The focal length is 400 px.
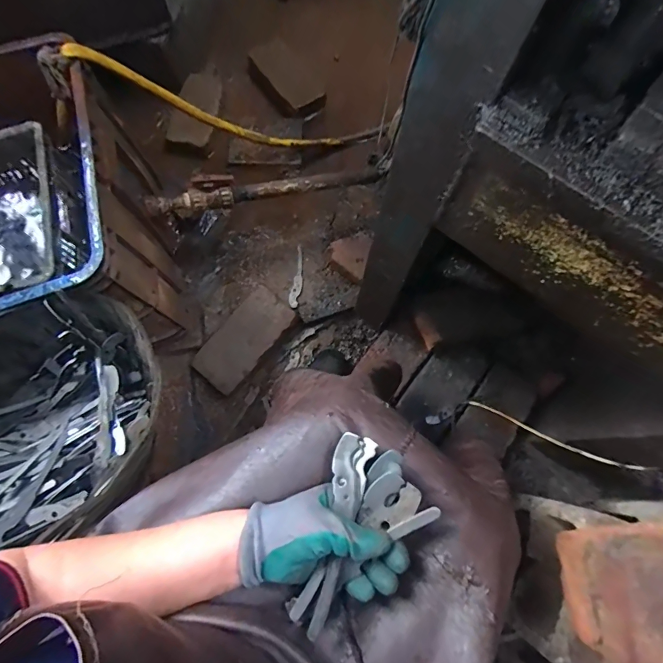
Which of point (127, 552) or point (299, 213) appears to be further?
point (299, 213)

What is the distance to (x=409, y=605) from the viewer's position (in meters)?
0.37

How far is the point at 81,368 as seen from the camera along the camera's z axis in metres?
0.68

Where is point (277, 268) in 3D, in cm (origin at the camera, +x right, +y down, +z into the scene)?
(-13.7, -15.9, 101.8)

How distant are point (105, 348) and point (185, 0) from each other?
1.05 meters

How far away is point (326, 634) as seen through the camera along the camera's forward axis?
0.37m

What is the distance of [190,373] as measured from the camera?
0.91 meters

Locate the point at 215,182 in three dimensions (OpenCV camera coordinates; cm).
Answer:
(-24.5, -31.4, 84.6)

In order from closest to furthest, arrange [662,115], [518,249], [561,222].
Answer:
[662,115], [561,222], [518,249]

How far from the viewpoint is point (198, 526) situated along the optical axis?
365mm

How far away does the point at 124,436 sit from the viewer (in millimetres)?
617

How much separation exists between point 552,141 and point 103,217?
0.61 metres

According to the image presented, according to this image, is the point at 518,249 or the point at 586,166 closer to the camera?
the point at 586,166

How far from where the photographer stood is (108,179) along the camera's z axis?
0.66 metres

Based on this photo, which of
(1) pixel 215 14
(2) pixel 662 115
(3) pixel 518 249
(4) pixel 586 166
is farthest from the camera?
(1) pixel 215 14

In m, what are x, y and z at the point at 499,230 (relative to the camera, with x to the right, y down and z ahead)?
(0.185, -0.111, 0.441)

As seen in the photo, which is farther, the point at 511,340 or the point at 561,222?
the point at 511,340

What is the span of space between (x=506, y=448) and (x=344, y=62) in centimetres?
116.9

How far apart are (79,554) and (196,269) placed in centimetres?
80.9

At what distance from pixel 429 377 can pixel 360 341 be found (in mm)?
179

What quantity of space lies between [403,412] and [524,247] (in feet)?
1.64

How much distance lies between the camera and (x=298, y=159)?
1.11 metres

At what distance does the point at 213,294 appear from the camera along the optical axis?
978mm
